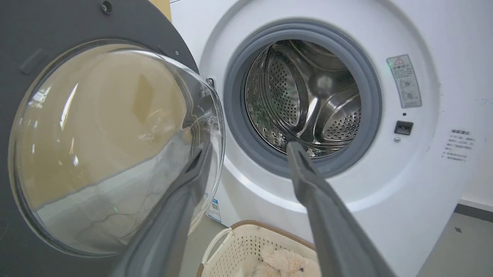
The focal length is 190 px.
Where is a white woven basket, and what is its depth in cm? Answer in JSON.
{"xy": [250, 234], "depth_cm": 55.5}
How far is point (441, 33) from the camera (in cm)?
22.5
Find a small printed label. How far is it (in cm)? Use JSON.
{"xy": [399, 62], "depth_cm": 27.2}
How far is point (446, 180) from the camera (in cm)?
27.5
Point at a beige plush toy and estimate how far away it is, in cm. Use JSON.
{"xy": [283, 264], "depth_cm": 44.6}
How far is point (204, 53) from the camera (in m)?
0.449
